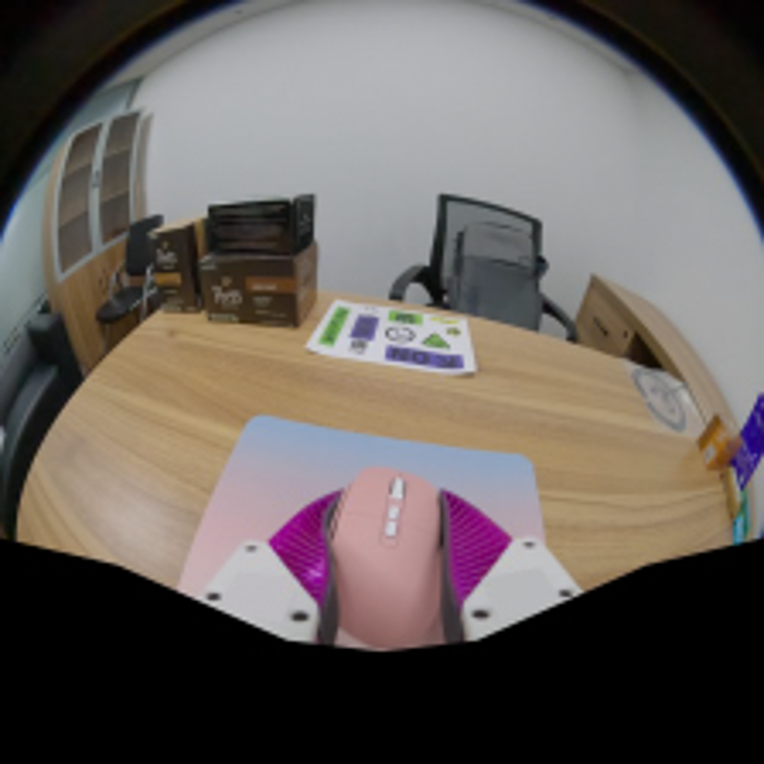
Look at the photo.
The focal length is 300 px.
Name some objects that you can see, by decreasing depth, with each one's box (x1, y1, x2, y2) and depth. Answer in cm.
1. wooden drawer cabinet: [576, 283, 634, 358]; 94.2 cm
2. black office chair: [389, 194, 576, 341]; 89.8 cm
3. white sticker sheet: [307, 300, 478, 375]; 38.6 cm
4. brown cardboard box: [198, 242, 317, 327]; 35.2 cm
5. brown cardboard box: [150, 218, 208, 314]; 33.3 cm
6. black box: [208, 194, 314, 256]; 30.8 cm

